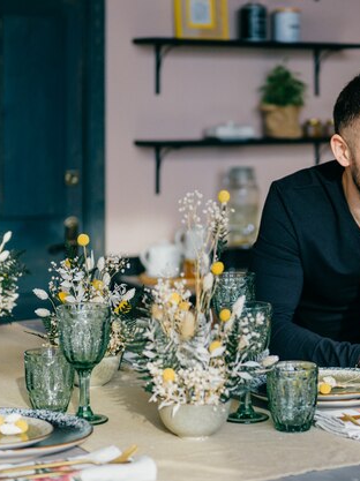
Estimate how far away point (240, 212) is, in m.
4.730
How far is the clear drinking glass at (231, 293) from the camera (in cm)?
219.9
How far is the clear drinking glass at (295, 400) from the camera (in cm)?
187.1
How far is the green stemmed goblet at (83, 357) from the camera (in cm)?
190.6
